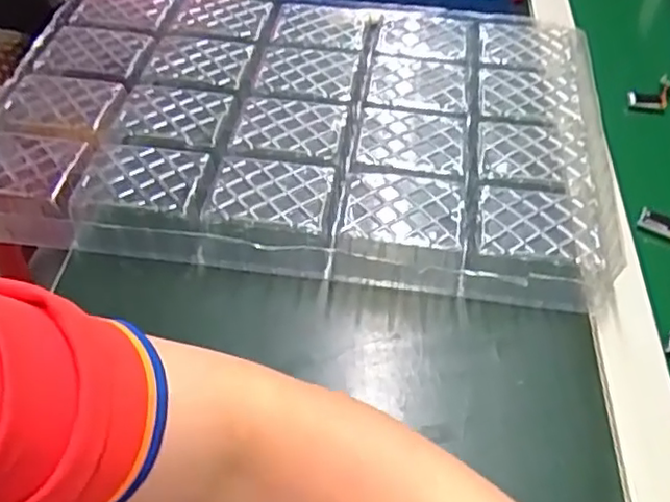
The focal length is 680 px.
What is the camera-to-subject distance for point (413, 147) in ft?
1.583

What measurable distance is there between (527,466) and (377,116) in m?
0.270

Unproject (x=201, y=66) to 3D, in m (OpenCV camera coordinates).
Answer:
(-0.103, -0.140, 0.538)

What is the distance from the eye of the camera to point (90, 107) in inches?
19.56

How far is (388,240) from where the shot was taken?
0.421 m

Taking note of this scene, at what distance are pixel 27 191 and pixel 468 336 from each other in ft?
0.976

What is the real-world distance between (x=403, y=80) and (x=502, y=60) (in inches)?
3.56

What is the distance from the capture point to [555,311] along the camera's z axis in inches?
17.14

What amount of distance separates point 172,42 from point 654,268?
1.324 feet

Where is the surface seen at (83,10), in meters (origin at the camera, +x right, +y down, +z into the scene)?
(-0.208, -0.196, 0.582)

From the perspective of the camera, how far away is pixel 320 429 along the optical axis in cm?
27.6

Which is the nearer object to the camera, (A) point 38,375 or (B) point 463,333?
(A) point 38,375

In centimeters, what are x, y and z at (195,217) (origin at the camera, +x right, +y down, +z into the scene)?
(-8.9, -2.0, 43.5)

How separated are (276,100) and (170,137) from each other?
3.34 inches

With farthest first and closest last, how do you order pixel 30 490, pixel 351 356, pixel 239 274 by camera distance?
pixel 239 274, pixel 351 356, pixel 30 490

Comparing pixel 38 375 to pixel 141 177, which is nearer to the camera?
pixel 38 375

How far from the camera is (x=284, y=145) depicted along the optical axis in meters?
0.477

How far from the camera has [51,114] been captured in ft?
1.627

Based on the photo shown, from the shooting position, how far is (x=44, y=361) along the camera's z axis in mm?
216

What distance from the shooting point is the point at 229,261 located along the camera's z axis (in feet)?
1.463

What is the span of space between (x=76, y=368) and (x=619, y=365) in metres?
0.304

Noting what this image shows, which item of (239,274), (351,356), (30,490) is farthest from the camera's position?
(239,274)

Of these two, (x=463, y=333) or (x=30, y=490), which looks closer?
(x=30, y=490)
